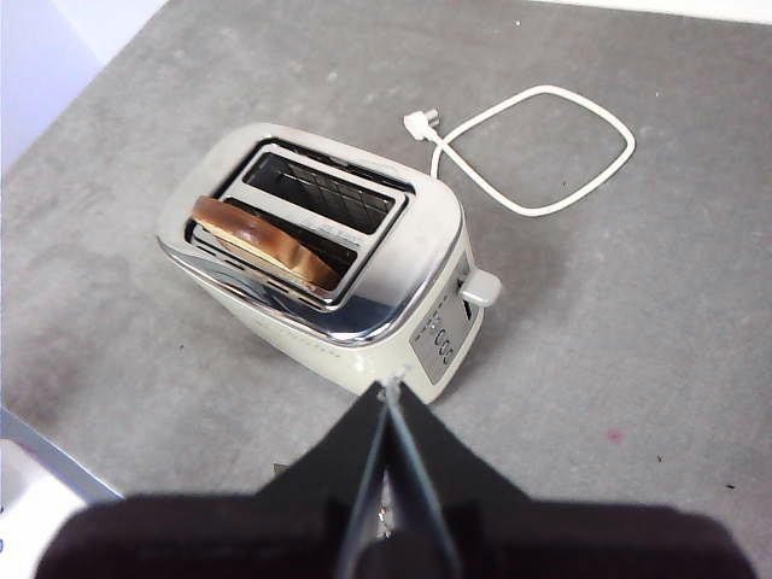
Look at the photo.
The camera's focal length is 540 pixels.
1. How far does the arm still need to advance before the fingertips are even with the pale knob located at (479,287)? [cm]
about 26.4 cm
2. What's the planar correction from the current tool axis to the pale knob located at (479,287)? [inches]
right 2.5 in / down 2.9 in
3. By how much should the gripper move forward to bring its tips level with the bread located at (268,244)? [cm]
about 22.5 cm
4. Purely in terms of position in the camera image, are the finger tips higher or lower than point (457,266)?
lower
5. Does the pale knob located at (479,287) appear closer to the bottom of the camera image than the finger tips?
no
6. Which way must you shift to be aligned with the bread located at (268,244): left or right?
left
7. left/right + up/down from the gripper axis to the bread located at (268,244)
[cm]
left 8.2 cm / down 2.9 cm
